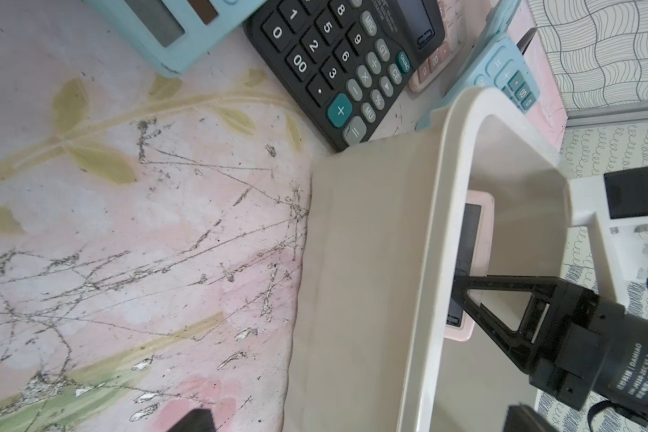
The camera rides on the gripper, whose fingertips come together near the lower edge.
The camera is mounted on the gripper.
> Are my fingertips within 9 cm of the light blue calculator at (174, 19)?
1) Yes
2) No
2) No
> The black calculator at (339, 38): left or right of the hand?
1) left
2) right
1) left
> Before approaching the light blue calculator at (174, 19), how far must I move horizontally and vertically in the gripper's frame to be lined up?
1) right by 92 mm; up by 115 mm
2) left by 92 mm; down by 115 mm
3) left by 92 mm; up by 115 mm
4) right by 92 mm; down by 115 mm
3) left by 92 mm; up by 115 mm
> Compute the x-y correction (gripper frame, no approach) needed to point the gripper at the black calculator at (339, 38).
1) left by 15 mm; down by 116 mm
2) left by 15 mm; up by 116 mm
2) left by 15 mm; up by 116 mm
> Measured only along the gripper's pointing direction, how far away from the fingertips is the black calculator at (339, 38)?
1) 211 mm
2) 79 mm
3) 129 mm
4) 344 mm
1) 211 mm
